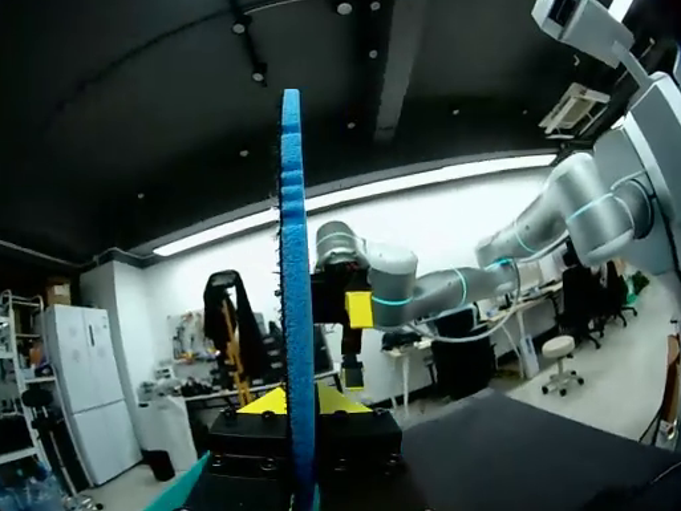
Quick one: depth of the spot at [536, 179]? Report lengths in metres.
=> It's roughly 3.71 m from the lens.
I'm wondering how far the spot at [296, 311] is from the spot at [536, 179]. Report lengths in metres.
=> Around 5.09 m, point to point.
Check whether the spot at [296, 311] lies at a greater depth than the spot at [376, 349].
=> No.
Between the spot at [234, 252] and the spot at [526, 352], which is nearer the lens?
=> Closer: the spot at [526, 352]
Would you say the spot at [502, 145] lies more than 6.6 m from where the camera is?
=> No.
